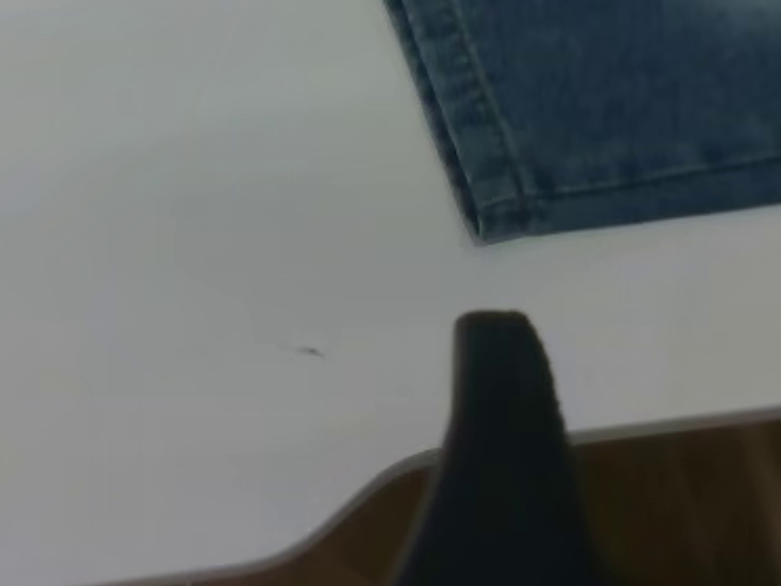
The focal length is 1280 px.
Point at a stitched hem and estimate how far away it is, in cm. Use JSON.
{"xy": [497, 201], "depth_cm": 39.0}
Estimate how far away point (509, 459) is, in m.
0.097
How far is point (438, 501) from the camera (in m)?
0.092
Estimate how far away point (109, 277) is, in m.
0.382
